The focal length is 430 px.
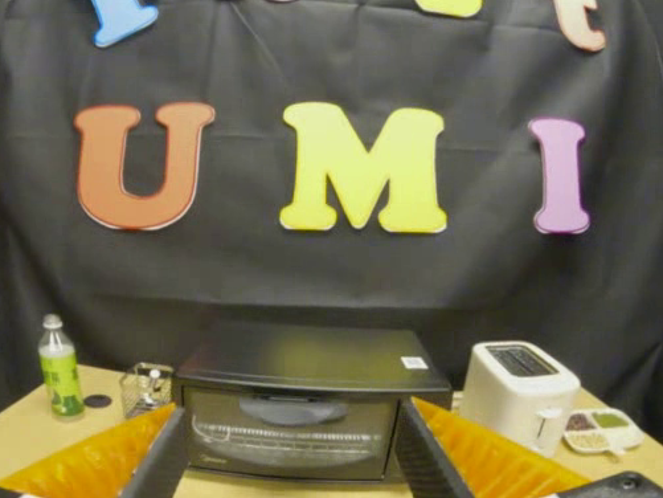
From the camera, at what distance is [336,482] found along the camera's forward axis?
1.604 feet

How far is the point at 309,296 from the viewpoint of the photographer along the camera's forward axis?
0.87 m

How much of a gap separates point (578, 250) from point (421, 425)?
3.223 ft

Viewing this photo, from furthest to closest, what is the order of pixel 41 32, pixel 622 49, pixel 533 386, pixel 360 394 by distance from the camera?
pixel 622 49 > pixel 41 32 > pixel 533 386 > pixel 360 394

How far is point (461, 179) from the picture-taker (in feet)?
3.02

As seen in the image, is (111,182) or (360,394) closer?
(360,394)

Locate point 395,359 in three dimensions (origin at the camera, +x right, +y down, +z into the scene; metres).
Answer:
(0.087, 0.170, 0.564)

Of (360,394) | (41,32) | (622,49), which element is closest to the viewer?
(360,394)

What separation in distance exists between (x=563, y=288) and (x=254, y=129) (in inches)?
32.45

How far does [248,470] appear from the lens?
48.8 cm

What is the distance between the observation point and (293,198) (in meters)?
0.90

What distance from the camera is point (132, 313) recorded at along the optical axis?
2.800ft

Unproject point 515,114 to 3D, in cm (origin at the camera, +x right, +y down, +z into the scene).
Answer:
(44.5, -36.6, 92.7)

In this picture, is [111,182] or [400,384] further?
[111,182]

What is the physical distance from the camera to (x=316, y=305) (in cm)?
87.0

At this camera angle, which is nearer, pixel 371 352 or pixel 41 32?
pixel 371 352

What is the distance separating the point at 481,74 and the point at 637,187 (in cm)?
52.1

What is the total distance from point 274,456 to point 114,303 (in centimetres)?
56.9

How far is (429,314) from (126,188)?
72.1 cm

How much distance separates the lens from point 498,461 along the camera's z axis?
0.10m

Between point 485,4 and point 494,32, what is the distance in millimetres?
102

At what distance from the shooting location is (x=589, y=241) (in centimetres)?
92.5

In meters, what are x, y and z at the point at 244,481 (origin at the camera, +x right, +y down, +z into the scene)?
(-0.114, 0.368, 0.509)
